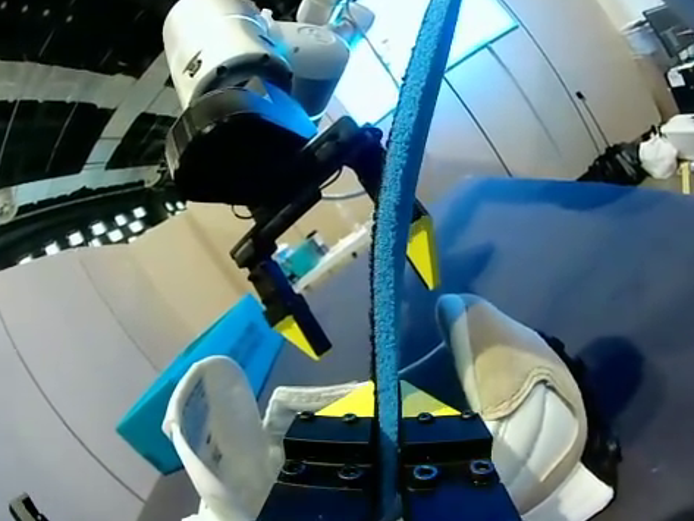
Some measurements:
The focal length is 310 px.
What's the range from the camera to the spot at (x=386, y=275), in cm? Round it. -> Roughly 7 cm.
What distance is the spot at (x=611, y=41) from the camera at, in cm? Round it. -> Estimated at 127 cm.
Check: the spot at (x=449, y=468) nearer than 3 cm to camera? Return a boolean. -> false
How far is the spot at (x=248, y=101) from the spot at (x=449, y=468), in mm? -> Roughly 176 mm in a straight line.
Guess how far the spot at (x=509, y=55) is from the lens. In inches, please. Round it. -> About 63 in from the camera.
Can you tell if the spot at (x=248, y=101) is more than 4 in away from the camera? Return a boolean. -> true
